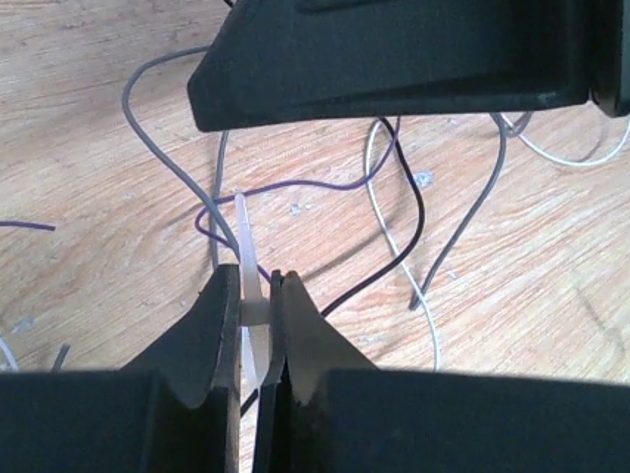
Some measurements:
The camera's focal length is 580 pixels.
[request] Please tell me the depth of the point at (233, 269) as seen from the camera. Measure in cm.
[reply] 14.2 cm, roughly.
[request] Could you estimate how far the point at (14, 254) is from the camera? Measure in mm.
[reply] Roughly 220 mm from the viewpoint.
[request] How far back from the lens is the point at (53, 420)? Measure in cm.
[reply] Looks like 3.2 cm.
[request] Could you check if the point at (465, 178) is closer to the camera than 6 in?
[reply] nope
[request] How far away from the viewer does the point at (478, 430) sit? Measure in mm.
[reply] Roughly 33 mm.
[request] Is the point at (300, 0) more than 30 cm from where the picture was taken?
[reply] nope
